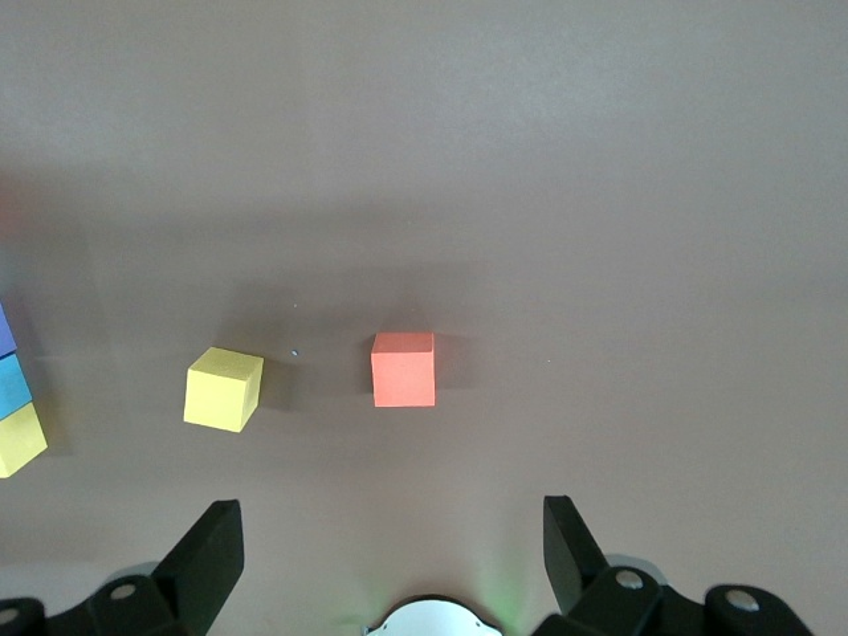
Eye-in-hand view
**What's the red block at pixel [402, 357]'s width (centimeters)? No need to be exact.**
I'd estimate 6 cm.

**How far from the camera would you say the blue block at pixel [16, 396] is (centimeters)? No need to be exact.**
About 57 cm from the camera.

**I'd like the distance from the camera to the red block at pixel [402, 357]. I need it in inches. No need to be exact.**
Estimated at 20 in.

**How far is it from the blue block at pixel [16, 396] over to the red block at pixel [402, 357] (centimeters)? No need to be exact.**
About 45 cm, straight-line.

